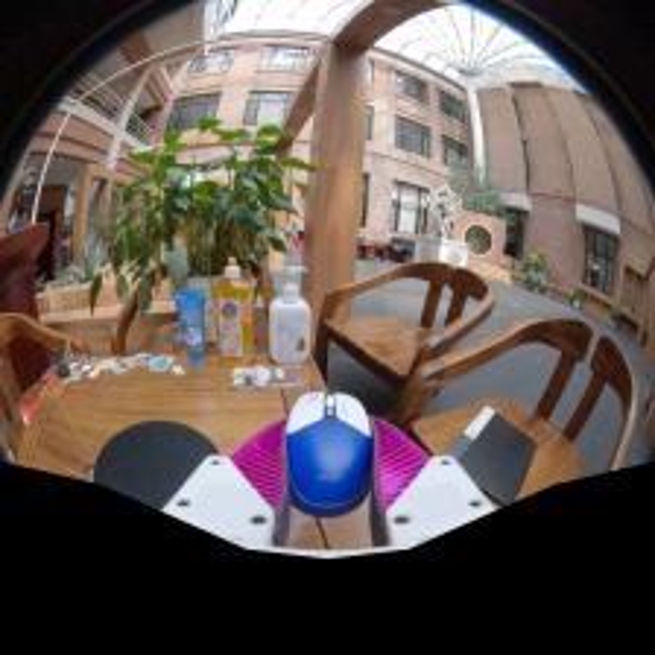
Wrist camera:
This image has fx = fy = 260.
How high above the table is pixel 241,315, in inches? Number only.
4.3
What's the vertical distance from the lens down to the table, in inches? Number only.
11.2
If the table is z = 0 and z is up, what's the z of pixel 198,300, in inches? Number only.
5.3
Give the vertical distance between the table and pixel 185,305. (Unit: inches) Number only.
5.1
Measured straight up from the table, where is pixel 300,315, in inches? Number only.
4.0
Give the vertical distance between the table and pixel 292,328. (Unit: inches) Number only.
3.0
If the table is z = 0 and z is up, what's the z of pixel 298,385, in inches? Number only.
0.0
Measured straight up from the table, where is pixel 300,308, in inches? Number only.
4.6
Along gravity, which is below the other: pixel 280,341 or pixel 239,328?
pixel 280,341
